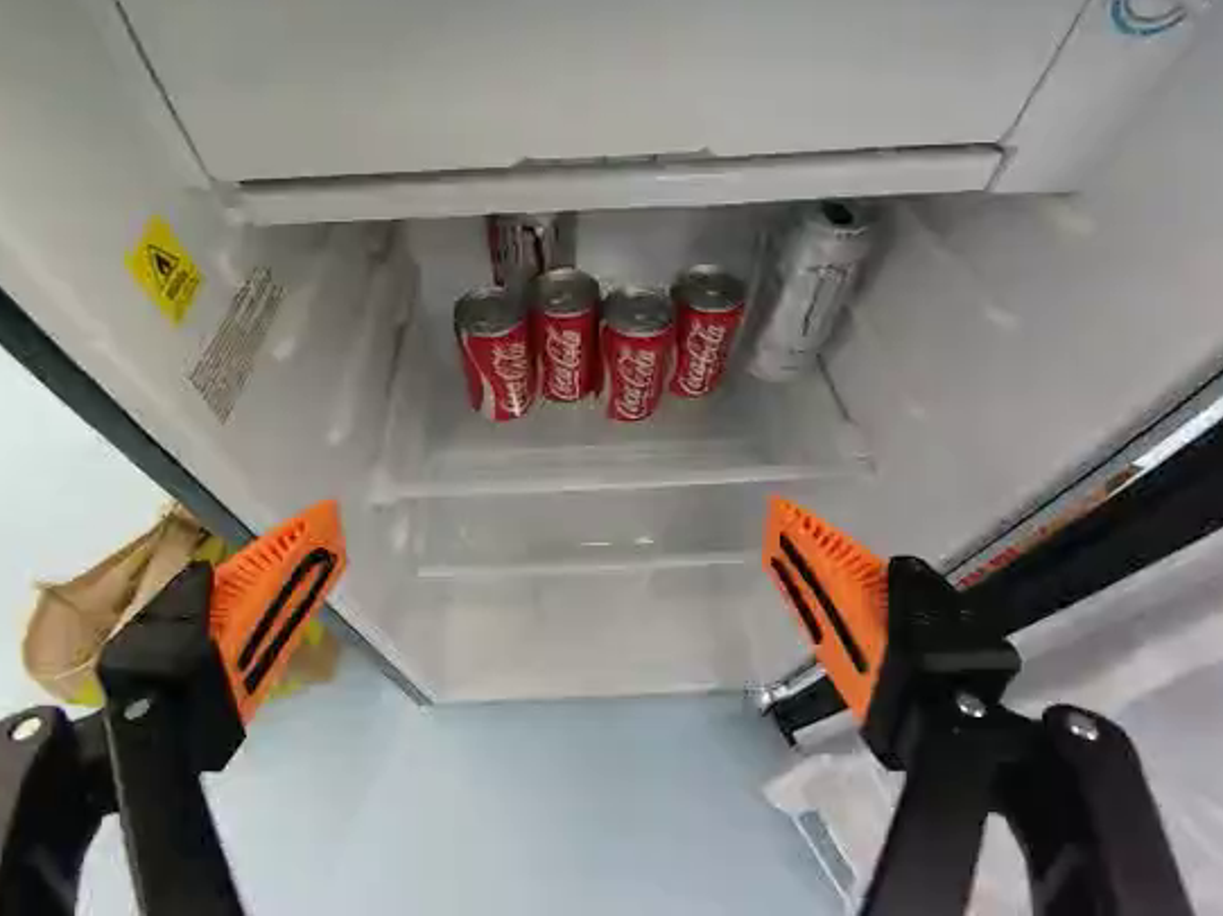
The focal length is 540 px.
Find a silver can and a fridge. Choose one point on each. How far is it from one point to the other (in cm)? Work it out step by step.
Silver can: pixel (805, 292), depth: about 39.3 cm
Fridge: pixel (627, 3), depth: about 17.4 cm
Offset in the image plane: about 17.0 cm
Depth offset = 39.3 - 17.4 = 21.9 cm
Distance = sqrt(offset in the image plane^2 + depth offset^2) = sqrt(17.0^2 + 21.9^2) = 27.7 cm
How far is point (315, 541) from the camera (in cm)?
16.4
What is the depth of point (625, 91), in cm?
19.8
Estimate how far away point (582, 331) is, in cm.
40.3
